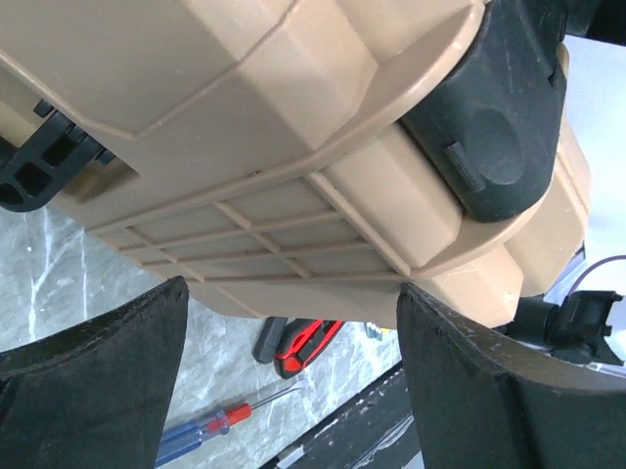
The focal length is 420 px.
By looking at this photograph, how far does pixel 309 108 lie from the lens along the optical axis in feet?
0.344

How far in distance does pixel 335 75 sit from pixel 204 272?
0.143m

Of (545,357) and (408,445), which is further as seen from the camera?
(408,445)

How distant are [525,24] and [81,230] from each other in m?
0.270

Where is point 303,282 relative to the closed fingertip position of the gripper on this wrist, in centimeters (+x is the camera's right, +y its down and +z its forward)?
(0.3, 0.2, 3.3)

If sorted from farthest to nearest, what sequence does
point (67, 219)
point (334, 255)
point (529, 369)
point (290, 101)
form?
point (67, 219)
point (334, 255)
point (290, 101)
point (529, 369)

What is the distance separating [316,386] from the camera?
409mm

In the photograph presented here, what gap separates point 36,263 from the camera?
261 millimetres

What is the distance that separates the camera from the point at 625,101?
2.161ft

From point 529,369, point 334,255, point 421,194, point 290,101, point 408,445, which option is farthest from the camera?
point 408,445

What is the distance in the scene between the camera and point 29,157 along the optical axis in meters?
0.157

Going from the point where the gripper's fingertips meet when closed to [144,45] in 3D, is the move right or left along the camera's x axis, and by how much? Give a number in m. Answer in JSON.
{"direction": "left", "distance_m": 0.034}

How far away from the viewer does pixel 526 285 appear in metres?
0.174

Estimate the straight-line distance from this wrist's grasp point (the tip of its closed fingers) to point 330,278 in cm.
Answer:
2.3

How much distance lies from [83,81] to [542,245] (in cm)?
16.7

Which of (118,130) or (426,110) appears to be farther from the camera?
(118,130)

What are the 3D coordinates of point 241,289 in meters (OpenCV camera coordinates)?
(-0.037, 0.028, 0.215)

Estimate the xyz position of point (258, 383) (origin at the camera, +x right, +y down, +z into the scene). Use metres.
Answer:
(-0.048, 0.130, 0.367)

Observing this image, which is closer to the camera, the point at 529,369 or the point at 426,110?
the point at 529,369

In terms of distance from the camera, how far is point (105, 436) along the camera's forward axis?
0.087m

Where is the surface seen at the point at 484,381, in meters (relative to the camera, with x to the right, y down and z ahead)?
(0.031, 0.026, 0.075)

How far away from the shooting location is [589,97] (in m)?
0.694

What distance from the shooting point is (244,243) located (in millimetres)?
174

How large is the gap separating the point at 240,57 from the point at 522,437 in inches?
3.59

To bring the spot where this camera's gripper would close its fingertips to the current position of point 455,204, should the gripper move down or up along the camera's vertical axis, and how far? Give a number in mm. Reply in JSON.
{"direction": "up", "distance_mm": 28}

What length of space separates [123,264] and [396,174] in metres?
0.236

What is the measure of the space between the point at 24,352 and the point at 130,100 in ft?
0.238
